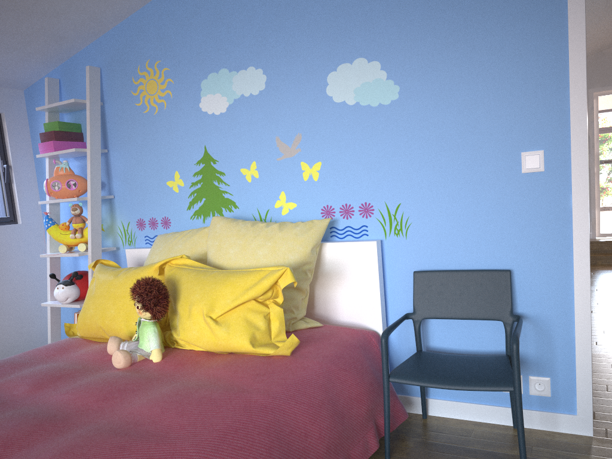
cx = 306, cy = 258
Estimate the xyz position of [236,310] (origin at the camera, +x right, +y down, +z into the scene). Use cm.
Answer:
(-26, 19, 199)

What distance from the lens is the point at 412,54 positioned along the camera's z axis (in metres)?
2.20

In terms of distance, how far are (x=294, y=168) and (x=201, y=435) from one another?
1.47 metres

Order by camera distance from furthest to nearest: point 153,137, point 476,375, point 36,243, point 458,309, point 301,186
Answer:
point 36,243
point 153,137
point 301,186
point 458,309
point 476,375

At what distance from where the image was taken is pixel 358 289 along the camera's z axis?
2.38 metres

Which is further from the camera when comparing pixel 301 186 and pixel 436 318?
pixel 301 186

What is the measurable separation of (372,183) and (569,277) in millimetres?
890

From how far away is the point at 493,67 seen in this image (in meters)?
2.06

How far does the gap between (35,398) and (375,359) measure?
1.27 meters

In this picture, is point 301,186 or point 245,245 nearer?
point 245,245

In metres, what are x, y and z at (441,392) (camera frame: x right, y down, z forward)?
(0.61, 0.60, 2.36)

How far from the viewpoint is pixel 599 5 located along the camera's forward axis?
204 inches

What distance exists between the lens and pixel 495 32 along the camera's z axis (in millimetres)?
2035

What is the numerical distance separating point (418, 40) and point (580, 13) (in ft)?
1.95

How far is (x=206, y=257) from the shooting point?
2.51 m

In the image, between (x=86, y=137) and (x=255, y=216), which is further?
(x=86, y=137)

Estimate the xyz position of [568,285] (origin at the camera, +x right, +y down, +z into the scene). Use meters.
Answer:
(1.01, 0.11, 2.05)

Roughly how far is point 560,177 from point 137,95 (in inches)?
87.0

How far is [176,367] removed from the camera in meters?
1.90

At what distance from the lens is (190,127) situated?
9.20 ft

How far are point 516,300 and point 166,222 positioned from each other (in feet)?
6.17

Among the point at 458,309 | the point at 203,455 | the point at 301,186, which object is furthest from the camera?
the point at 301,186

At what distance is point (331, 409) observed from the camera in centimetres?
180
